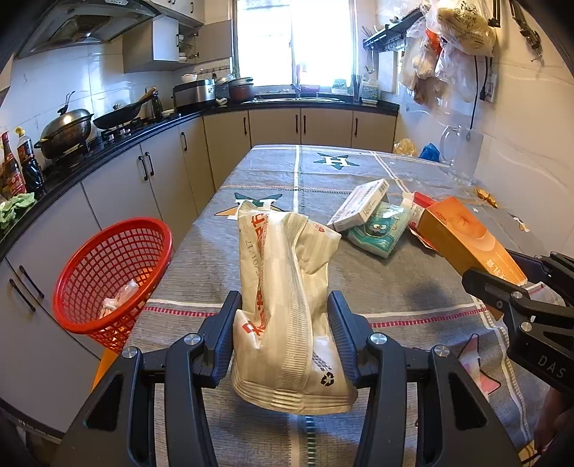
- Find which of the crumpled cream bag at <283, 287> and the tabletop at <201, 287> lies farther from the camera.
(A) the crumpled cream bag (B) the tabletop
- (B) the tabletop
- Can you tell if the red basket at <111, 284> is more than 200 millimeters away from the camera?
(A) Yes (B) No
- (A) Yes
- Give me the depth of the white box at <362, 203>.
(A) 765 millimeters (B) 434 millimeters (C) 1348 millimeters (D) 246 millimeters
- (D) 246 millimeters
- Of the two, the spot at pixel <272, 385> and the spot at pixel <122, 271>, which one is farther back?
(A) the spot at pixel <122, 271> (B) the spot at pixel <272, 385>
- (A) the spot at pixel <122, 271>
